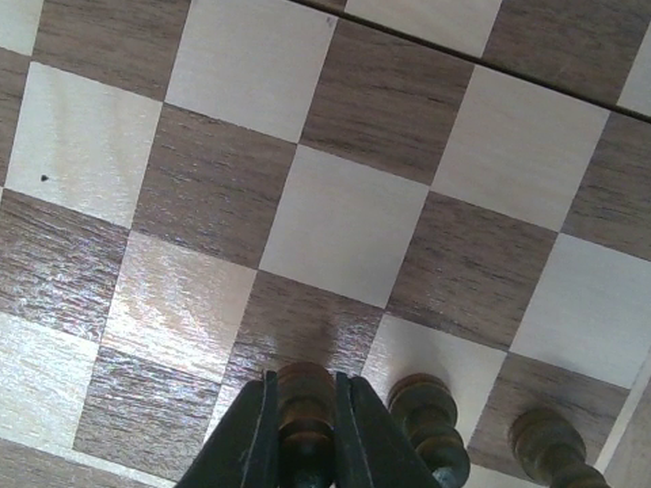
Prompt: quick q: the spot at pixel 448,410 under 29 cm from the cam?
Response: Yes

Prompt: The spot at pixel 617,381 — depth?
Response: Depth: 12.9 cm.

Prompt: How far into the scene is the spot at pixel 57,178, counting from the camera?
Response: Roughly 11.5 cm.

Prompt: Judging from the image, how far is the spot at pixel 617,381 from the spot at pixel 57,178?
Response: Straight line: 13.7 cm.

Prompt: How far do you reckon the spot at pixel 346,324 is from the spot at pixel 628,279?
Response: Roughly 6.4 cm in a straight line.

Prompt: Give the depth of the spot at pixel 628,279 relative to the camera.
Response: Looks like 12.3 cm.

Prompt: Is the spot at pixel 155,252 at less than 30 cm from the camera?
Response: Yes

